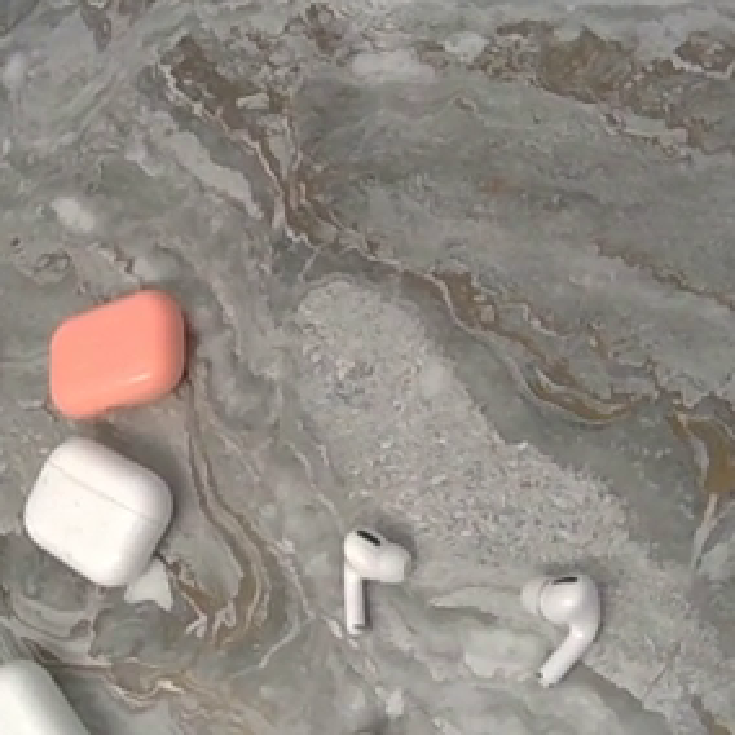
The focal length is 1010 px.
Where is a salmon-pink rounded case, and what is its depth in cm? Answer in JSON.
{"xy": [115, 355], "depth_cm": 38.8}
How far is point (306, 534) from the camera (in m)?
0.346
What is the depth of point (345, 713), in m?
0.318
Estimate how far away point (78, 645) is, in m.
0.374
